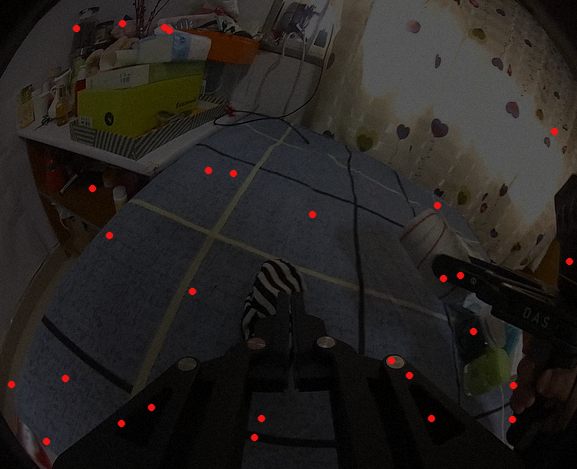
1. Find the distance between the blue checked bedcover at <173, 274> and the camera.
~169 mm
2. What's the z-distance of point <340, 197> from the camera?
~342 mm
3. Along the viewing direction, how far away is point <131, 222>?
~182 mm
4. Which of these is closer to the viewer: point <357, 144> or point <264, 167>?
Point <264, 167>
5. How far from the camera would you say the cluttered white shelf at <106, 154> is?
~253 mm
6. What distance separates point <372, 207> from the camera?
~359 mm
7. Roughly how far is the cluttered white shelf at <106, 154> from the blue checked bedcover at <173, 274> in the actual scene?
~276 mm
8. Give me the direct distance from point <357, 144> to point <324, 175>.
~299 mm
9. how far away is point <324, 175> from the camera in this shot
~378 mm
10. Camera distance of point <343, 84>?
~459 mm
